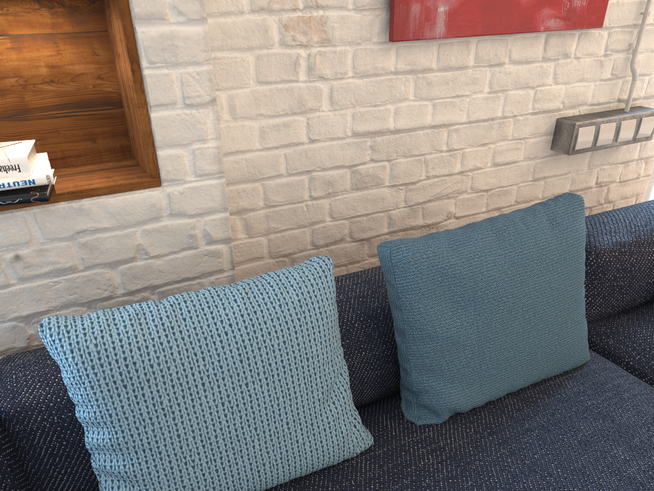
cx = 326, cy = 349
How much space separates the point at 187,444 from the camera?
944mm

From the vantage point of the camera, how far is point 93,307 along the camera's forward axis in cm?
121

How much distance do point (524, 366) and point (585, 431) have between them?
19 centimetres

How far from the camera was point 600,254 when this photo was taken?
60.0 inches

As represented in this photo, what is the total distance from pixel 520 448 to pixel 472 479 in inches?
5.7

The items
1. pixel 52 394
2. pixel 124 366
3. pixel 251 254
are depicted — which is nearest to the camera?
pixel 124 366

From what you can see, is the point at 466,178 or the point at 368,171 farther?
the point at 466,178

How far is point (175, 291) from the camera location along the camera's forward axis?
1288 millimetres

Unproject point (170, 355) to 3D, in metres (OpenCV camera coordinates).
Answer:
(-0.26, 0.01, 0.91)

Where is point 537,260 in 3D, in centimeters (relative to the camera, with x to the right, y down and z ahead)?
(46, -19, 120)

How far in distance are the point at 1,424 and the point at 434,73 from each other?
1348 mm

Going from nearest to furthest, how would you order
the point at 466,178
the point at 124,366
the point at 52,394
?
the point at 124,366 < the point at 52,394 < the point at 466,178

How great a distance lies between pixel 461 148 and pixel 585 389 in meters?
0.81

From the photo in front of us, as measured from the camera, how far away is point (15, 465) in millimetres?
1038

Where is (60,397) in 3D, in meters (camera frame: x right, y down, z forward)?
(-0.48, 0.09, 1.00)

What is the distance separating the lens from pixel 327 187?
154 centimetres

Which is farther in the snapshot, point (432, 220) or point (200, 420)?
point (432, 220)

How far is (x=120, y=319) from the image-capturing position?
0.91 m

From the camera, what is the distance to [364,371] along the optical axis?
4.15 feet

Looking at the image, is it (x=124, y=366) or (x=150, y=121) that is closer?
(x=124, y=366)

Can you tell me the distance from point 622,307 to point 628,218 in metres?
0.26

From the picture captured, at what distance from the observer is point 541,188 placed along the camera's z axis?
192 cm

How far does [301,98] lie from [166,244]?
0.51 m
